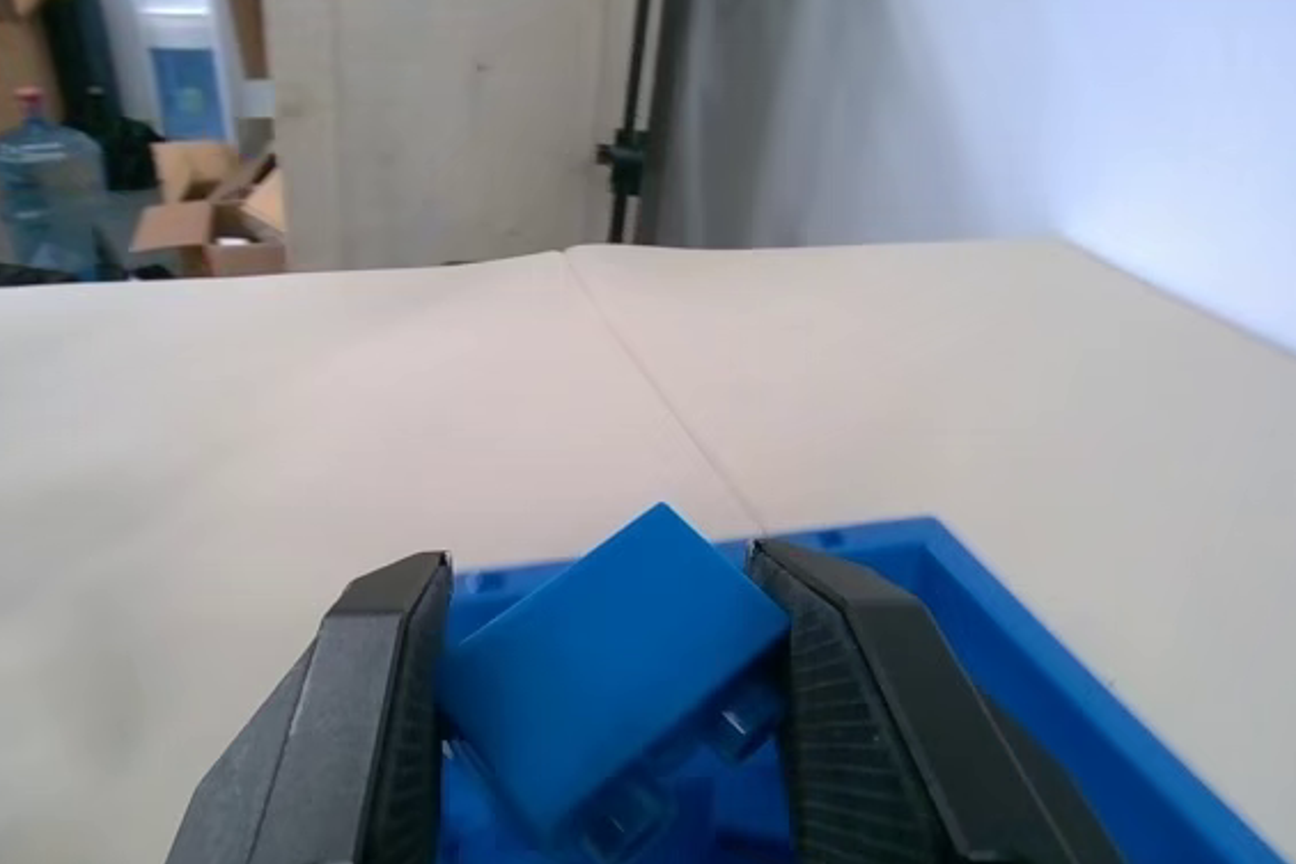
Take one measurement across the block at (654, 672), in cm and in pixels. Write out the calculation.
Physical size ≈ 3.2 cm
Opposite edges: (492, 782), (766, 598)
Size in pixels = √((766 − 492)² + (782 − 598)²) = 330 px
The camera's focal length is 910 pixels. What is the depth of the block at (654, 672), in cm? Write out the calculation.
Depth = focal length × physical size / size in pixels = 910 × 3.2 / 330 = 8.8 cm
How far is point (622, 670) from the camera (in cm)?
8.6
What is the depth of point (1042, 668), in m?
0.220
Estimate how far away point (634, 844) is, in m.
0.090
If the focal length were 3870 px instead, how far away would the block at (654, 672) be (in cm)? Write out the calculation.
Depth = focal length × physical size / size in pixels = 3870 × 3.2 / 330 = 37.5 cm
